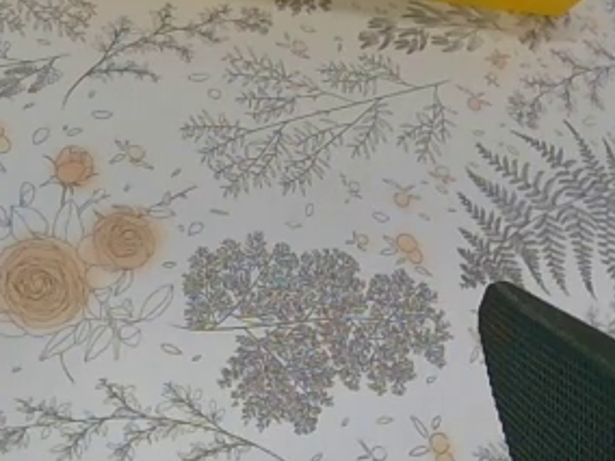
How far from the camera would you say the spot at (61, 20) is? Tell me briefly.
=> 38.9cm or so.
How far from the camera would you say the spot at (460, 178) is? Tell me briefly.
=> 45.5cm or so.
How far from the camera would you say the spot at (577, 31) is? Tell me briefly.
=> 55.1cm or so.
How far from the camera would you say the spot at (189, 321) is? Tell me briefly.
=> 35.6cm or so.
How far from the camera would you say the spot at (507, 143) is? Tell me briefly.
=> 48.1cm or so.
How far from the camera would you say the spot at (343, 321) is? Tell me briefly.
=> 38.9cm or so.
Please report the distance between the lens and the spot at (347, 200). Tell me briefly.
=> I'd estimate 41.8cm.
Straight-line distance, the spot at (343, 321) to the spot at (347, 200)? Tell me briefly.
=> Best guess: 6.3cm.
